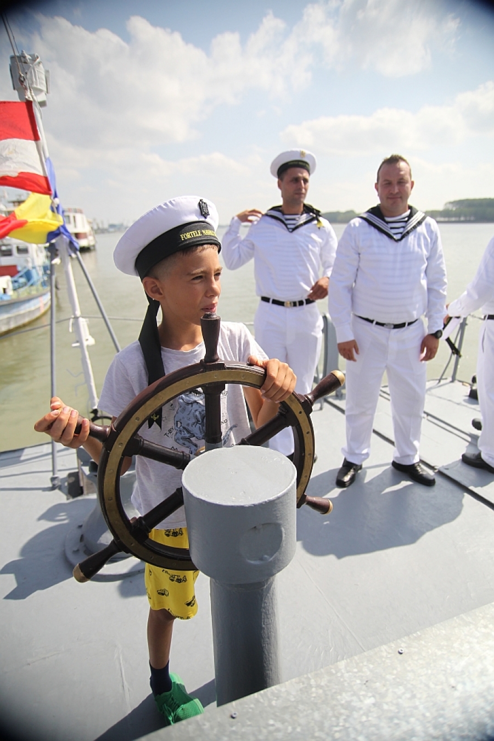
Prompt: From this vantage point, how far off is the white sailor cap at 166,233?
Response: 54.8 in

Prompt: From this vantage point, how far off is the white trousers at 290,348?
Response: 124.9 in

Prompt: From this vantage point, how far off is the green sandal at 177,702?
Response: 64.6 in

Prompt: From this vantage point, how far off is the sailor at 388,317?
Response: 105.3 in

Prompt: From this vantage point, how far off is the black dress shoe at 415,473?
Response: 111.6 in

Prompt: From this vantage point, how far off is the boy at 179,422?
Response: 57.9 in

